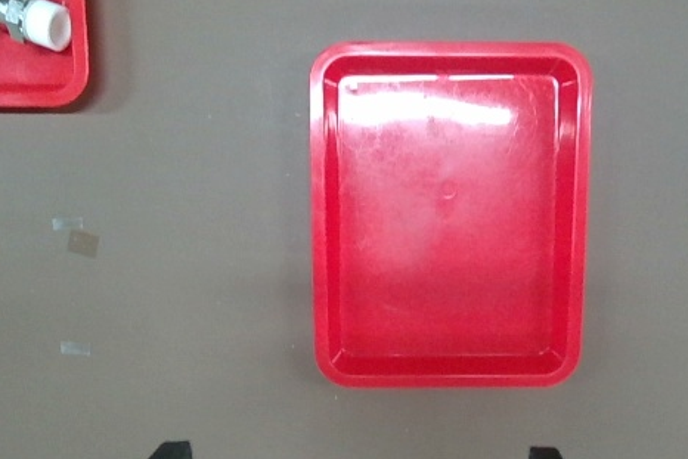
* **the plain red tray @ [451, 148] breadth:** 26.1 centimetres
